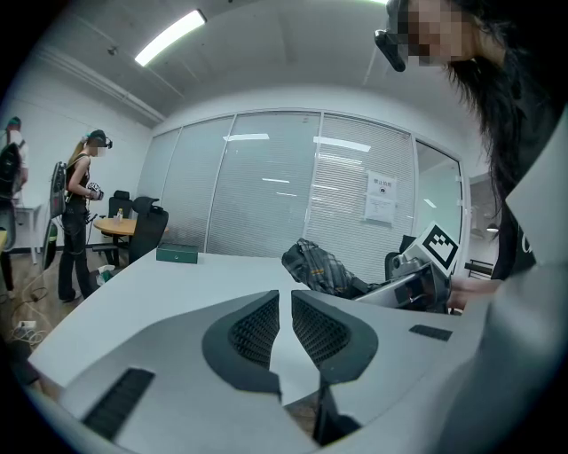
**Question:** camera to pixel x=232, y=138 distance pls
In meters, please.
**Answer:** 1.41

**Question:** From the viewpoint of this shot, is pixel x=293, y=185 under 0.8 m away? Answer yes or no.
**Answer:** No.

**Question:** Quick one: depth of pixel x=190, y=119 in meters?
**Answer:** 1.53

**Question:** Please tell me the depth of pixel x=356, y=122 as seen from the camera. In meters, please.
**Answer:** 1.16

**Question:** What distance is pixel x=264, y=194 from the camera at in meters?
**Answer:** 1.33

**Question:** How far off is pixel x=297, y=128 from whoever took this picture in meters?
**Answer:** 1.27

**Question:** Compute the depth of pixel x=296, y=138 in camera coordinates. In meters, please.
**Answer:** 1.27

